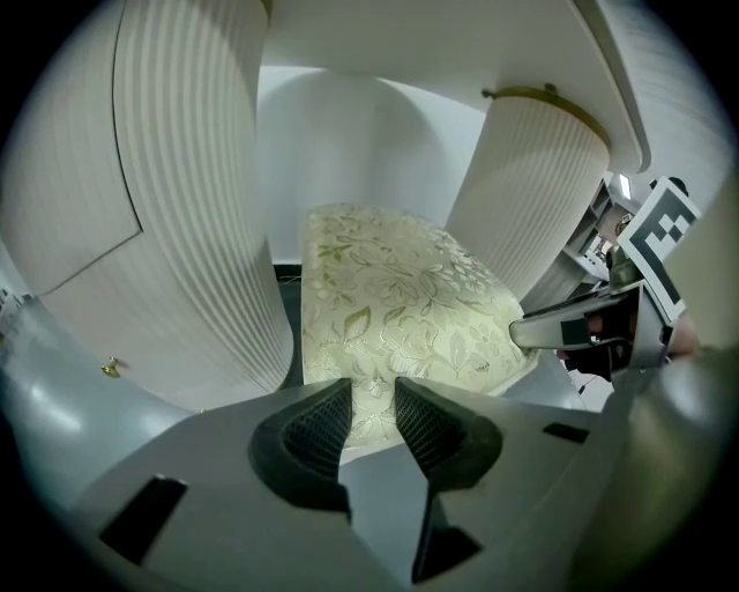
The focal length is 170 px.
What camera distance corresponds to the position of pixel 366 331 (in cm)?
11.8

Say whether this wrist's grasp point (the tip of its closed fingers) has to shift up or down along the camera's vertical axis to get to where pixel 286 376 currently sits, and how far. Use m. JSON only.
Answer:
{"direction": "down", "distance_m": 0.160}

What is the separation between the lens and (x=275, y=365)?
328 millimetres

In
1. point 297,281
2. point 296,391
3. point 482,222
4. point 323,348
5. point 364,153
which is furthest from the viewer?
point 297,281

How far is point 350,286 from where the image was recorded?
13.5cm

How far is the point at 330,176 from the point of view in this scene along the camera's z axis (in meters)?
0.45

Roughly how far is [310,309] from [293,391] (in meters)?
0.06

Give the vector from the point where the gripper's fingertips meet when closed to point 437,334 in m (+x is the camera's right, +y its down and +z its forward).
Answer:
(0.041, -0.023, 0.015)

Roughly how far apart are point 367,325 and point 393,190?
54.3 cm

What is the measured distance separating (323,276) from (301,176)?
0.47m

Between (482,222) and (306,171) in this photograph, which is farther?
(306,171)

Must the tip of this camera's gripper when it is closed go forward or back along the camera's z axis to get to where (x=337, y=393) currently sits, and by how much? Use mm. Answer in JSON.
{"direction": "back", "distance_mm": 27}

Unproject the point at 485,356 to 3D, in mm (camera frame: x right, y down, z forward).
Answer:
(92, 51, 123)

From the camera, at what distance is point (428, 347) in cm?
12.0

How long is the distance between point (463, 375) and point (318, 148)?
579mm

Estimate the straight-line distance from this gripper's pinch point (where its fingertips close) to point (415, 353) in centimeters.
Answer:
2.6

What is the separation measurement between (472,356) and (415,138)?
59.3 centimetres

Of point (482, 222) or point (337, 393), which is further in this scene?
point (482, 222)

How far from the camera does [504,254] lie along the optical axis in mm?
291

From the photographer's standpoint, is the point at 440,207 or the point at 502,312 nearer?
the point at 502,312

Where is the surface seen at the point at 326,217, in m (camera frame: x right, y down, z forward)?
(-0.055, -0.092, 0.194)

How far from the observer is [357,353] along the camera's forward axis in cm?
11.1

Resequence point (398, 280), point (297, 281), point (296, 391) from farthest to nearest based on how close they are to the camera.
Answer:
1. point (297, 281)
2. point (398, 280)
3. point (296, 391)

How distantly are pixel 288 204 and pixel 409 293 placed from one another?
0.52 meters

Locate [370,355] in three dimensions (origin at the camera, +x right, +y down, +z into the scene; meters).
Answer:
(-0.002, 0.040, 0.111)

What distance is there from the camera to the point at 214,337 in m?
0.16

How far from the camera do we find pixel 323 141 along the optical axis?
375 millimetres
